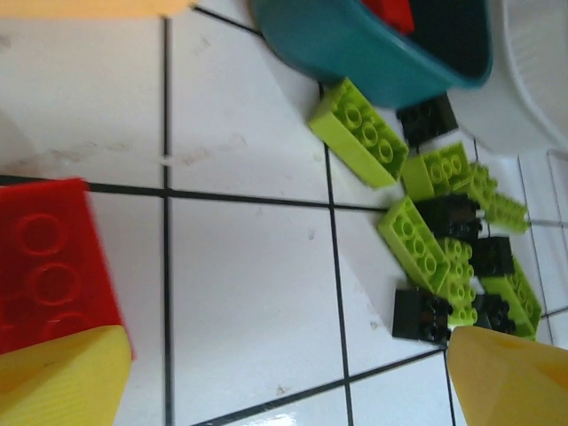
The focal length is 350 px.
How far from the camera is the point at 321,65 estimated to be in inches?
7.79

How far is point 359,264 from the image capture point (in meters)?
0.218

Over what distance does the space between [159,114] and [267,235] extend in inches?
3.07

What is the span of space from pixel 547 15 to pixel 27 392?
1.791ft

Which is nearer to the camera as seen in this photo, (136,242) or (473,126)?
(136,242)

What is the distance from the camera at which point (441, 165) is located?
0.253 meters

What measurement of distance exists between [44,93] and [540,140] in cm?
36.2

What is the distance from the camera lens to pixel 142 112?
0.155 meters

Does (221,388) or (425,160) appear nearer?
(221,388)

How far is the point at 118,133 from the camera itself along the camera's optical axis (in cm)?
14.7

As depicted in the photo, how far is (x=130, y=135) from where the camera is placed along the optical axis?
0.150 meters

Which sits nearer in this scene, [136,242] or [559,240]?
[136,242]

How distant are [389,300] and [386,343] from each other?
1.05 inches

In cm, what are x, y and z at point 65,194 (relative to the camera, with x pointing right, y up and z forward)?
(-7.1, 0.7, 11.3)

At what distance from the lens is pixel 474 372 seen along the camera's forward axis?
3.23 inches

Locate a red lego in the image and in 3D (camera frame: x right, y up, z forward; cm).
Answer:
(53, 274), at (-7.1, -1.9, 10.8)

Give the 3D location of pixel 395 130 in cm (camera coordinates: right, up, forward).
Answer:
(8.5, 6.4, 26.5)

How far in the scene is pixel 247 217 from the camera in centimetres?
17.7
